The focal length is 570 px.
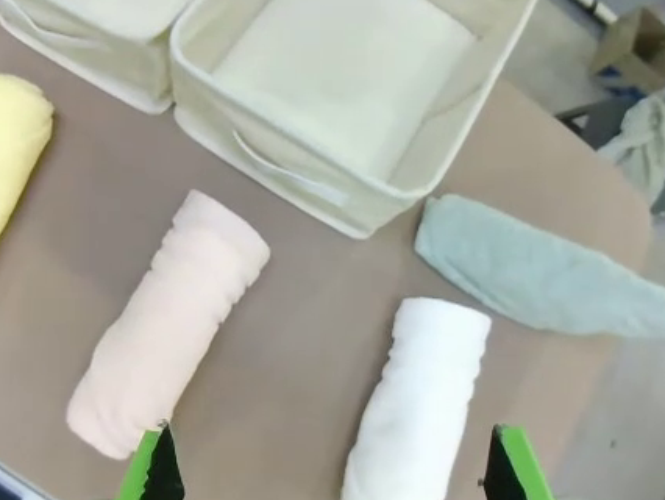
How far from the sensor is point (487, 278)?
1.629 ft

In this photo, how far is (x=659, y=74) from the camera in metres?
1.561

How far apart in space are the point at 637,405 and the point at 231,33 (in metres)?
1.719

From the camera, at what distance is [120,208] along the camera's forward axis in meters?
0.482

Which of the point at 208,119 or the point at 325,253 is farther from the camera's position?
the point at 325,253

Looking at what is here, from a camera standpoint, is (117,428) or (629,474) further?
(629,474)

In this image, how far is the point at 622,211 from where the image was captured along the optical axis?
604 millimetres

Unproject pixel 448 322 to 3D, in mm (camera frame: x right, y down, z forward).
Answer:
(96, 59, 459)

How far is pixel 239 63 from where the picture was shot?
1.699ft

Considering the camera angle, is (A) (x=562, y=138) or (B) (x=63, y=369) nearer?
(B) (x=63, y=369)

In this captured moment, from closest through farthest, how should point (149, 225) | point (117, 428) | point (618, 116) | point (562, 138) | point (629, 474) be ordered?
point (117, 428) → point (149, 225) → point (562, 138) → point (618, 116) → point (629, 474)

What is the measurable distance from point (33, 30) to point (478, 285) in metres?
0.477

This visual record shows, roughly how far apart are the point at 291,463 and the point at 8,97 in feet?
1.330

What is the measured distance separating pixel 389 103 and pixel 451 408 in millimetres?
295

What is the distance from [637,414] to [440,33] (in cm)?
157.2

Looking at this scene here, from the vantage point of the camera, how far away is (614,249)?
1.950 ft

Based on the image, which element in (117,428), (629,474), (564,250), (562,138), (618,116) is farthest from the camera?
(629,474)

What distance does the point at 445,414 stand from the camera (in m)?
0.448

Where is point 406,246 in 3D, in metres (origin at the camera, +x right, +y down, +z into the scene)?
(0.070, -0.004, 0.535)

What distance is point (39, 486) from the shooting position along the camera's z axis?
0.434m

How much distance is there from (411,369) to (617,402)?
4.850 ft

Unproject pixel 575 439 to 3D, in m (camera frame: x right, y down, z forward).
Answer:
(0.752, 0.574, 1.565)

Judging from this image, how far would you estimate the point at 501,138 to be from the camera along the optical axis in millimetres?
576
